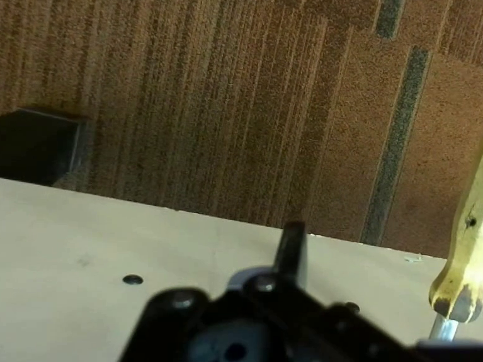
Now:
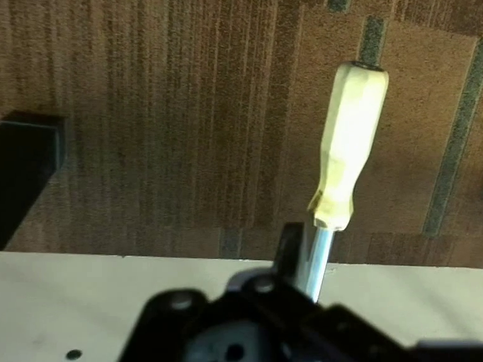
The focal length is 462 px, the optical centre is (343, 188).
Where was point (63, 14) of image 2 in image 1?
[108, 7]
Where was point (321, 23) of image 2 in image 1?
[367, 47]
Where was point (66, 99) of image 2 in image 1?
[93, 97]
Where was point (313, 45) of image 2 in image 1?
[358, 68]
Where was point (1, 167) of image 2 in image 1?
[18, 142]
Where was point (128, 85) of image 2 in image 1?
[162, 90]
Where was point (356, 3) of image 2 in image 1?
[403, 31]
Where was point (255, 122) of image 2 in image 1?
[289, 144]
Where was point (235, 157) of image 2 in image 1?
[263, 181]
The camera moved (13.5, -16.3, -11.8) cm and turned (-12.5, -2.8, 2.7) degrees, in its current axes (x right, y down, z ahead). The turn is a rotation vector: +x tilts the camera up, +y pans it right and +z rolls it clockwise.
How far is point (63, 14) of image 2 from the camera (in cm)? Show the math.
Match in image 1: (108, 7)
Lens distortion: small
Without the rotation = (108, 7) rotated by (12.5, 2.8, -2.7) degrees = (99, -103)
Disparity in y = -103 − 14 = -117 px
Pixels from centre = -103 − 188 = -291 px
Depth = (focal length × move down − pixels from centre × move ahead) ÷ disparity = (462 × (-16.3) − (-291) × (-11.8)) ÷ (-117) = (-7530.6 − 3433.8) ÷ (-117) = -10964.4 ÷ (-117) = 93.7 cm
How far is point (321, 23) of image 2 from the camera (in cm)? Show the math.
Match in image 1: (367, 47)
Lens distortion: small
Without the rotation = (367, 47) rotated by (12.5, 2.8, -2.7) degrees = (383, -76)
Disparity in y = -76 − 23 = -99 px
Pixels from centre = -76 − 188 = -264 px
Depth = (focal length × move down − pixels from centre × move ahead) ÷ disparity = (462 × (-16.3) − (-264) × (-11.8)) ÷ (-99) = (-7530.6 − 3115.2) ÷ (-99) = -10645.8 ÷ (-99) = 107.5 cm
